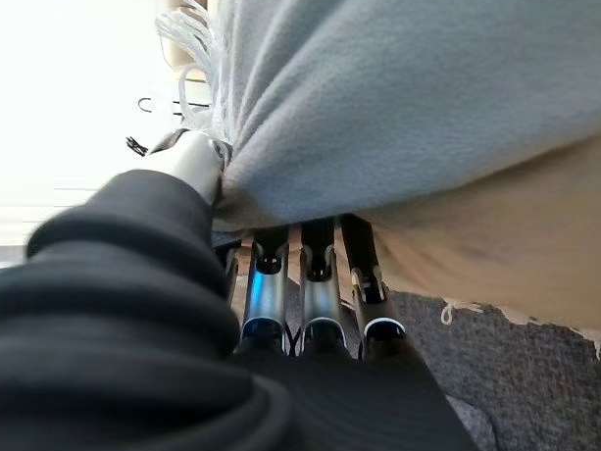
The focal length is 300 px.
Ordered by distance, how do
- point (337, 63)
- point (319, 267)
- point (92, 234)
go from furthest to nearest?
point (319, 267), point (337, 63), point (92, 234)

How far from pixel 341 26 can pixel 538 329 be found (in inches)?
16.62

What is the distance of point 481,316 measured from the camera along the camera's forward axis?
0.432m

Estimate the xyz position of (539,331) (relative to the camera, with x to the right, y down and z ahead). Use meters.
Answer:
(0.261, 0.115, 0.369)

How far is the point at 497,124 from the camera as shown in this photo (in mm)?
69

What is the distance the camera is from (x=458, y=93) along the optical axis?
6.9 centimetres

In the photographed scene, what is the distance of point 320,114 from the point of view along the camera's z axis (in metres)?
0.076

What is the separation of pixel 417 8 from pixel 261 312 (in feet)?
0.274

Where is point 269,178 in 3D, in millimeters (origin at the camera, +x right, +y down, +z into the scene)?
(-9, -14, 86)

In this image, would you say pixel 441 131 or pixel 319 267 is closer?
pixel 441 131

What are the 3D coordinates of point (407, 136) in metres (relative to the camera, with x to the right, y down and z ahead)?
(0.025, -0.021, 0.074)

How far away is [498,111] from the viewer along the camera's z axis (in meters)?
0.068

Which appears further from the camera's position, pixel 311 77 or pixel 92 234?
pixel 311 77

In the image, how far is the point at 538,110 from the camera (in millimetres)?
66

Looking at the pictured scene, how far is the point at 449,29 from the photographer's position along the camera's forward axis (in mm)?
64

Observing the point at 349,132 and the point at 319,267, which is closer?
the point at 349,132

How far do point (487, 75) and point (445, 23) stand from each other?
0.047ft

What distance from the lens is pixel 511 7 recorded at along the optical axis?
61 mm

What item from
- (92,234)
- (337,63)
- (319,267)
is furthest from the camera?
(319,267)

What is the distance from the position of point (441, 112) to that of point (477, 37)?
0.050 ft

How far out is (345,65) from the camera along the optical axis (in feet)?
0.237

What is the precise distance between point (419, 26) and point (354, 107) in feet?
0.066
